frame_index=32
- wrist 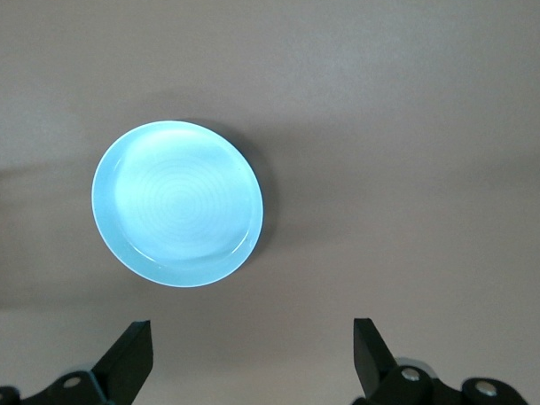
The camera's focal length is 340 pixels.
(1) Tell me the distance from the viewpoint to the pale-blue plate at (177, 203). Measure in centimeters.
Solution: 38.8 centimeters.
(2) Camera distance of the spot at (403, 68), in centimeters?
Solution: 33.2 centimeters.
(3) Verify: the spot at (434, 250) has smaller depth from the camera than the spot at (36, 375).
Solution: Yes.
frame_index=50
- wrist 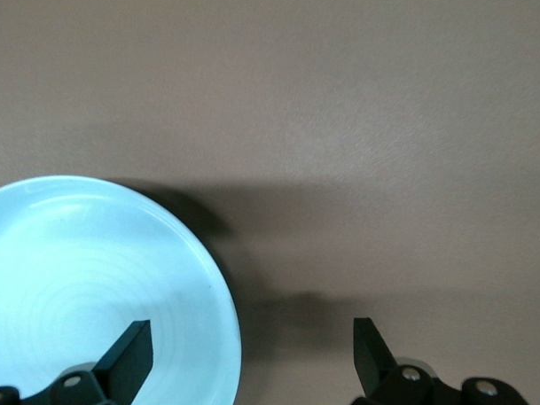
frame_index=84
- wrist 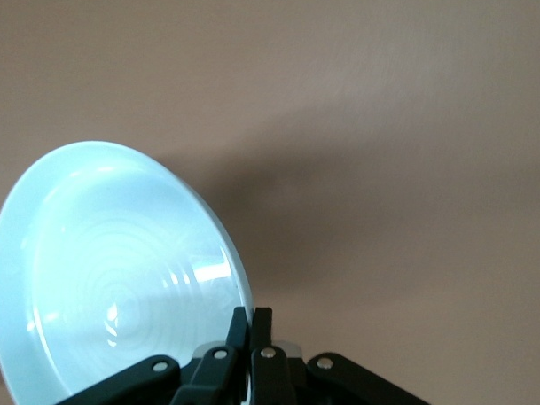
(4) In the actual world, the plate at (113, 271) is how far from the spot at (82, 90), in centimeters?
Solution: 22.8 centimeters.
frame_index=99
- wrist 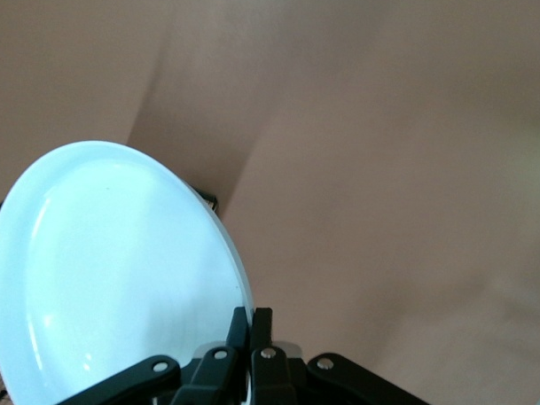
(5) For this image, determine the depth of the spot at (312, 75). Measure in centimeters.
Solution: 48.4 centimeters.
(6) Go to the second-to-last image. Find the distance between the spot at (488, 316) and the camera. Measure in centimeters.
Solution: 31.0 centimeters.
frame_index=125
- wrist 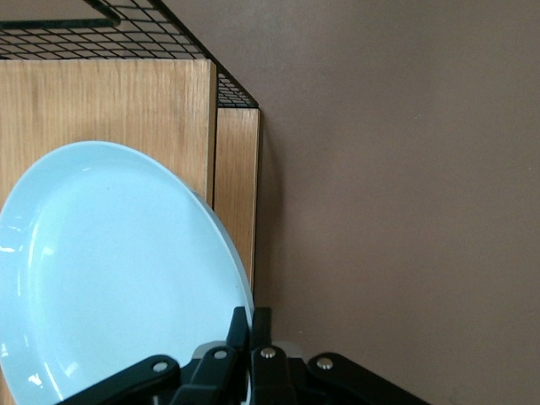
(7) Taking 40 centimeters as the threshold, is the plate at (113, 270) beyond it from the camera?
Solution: No.
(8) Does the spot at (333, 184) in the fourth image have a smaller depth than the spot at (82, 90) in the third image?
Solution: No.
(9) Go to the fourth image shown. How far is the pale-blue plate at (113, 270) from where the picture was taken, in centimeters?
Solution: 18.6 centimeters.
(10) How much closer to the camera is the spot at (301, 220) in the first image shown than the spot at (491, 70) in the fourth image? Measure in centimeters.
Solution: 10.3 centimeters.
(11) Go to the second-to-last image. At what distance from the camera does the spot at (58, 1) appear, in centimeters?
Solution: 45.0 centimeters.
